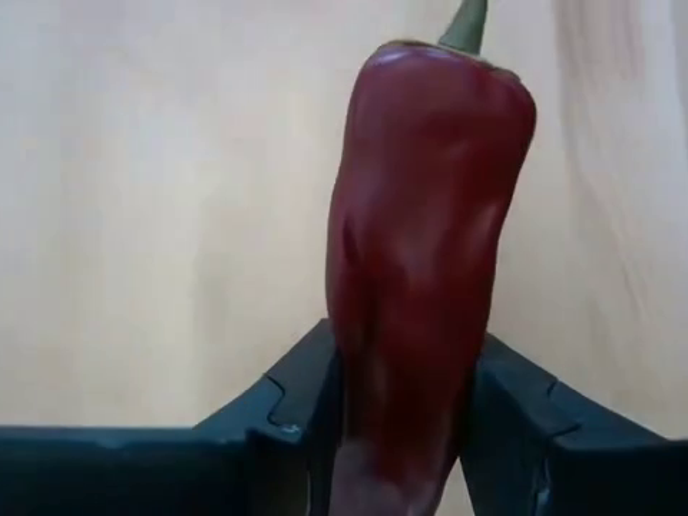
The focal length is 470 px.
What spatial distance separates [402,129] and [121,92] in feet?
0.494

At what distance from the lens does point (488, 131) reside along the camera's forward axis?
7.5cm

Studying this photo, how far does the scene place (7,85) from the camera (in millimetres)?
182

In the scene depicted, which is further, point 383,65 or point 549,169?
point 549,169

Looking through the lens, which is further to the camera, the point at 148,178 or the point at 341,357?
the point at 148,178

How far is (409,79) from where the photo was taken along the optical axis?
0.075 metres

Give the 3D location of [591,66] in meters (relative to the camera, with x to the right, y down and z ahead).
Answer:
(0.100, -0.077, 0.187)

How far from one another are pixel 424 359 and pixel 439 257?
0.061ft

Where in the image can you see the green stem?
(465, 22)

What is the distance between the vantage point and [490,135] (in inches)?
2.97

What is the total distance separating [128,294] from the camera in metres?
0.172

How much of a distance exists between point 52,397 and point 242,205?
3.90 inches

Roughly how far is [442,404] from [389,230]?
3.3 cm

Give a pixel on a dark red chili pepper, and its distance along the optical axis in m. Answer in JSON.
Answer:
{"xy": [429, 245], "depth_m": 0.080}

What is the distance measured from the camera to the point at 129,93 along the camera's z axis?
182 millimetres

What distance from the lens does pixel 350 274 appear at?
8.4 centimetres

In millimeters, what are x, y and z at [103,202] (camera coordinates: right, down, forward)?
(-92, -21, 176)

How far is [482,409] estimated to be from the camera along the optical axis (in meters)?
0.068
